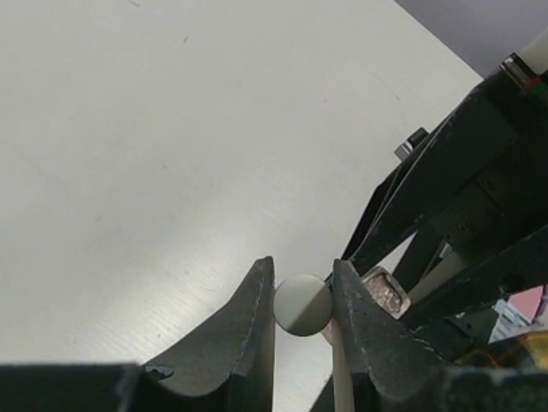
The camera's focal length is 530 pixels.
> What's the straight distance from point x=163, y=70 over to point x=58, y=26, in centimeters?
11.2
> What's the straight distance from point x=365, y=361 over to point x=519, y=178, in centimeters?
13.3
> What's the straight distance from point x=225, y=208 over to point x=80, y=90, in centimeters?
18.5
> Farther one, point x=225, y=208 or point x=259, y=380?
point x=225, y=208
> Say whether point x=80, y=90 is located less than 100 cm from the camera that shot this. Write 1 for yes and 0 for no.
1
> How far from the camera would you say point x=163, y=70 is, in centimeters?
57.9
